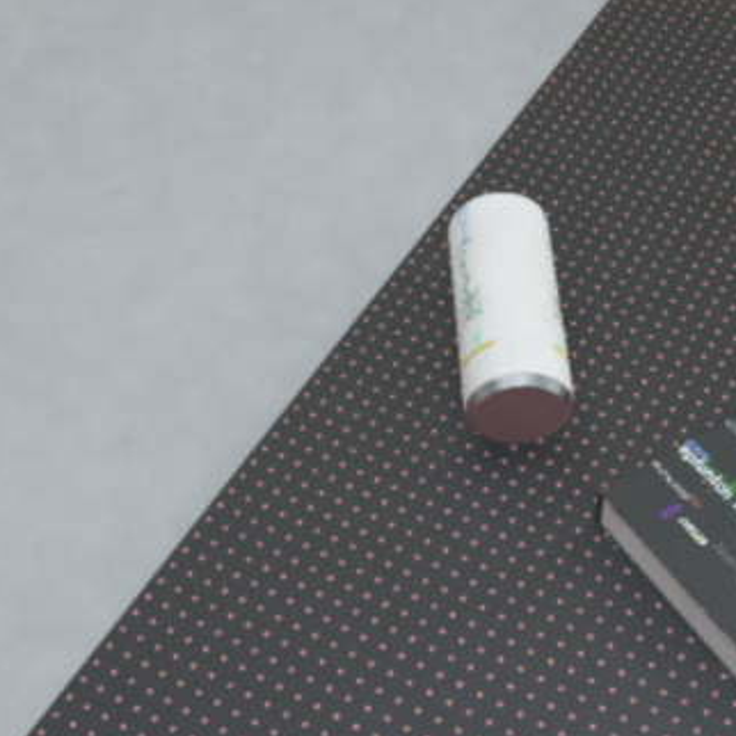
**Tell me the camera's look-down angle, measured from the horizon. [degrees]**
49 degrees.

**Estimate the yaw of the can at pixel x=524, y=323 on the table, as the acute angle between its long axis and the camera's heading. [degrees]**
2 degrees.

